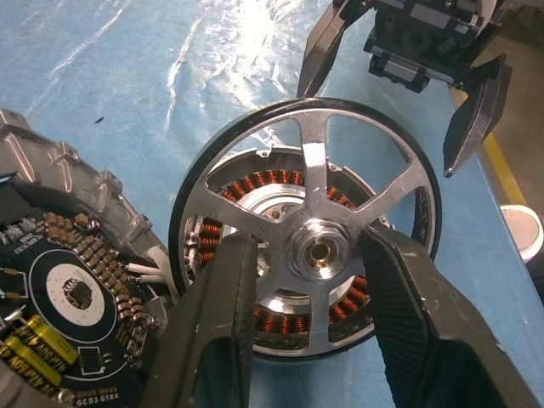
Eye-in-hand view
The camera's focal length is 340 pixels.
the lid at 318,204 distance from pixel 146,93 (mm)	173
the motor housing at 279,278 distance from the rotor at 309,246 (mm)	13
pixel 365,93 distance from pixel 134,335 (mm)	253
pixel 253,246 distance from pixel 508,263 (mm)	205
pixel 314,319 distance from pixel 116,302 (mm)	60
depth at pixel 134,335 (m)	0.100
